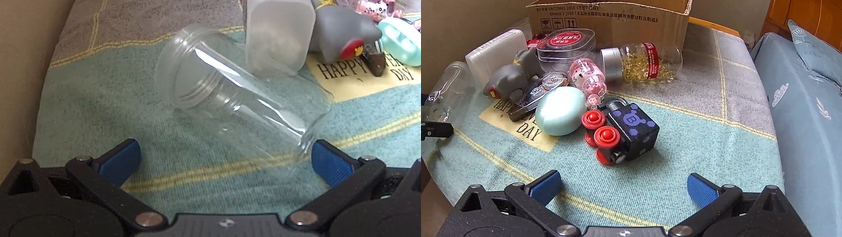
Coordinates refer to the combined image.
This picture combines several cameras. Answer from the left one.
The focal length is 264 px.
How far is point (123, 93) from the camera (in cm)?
17.9
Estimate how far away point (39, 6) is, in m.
0.206
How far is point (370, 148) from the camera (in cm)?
14.9
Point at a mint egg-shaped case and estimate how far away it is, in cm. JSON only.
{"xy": [402, 39], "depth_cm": 19.8}
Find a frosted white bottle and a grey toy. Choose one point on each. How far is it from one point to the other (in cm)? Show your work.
Frosted white bottle: at (274, 12), depth ~ 15.3 cm
Grey toy: at (341, 28), depth ~ 17.4 cm
Offset in the image plane ~ 5.4 cm
Depth offset = 17.4 - 15.3 = 2.1 cm
Total distance = sqrt(offset in the image plane**2 + depth offset**2) = sqrt(5.4**2 + 2.1**2) = 5.8 cm
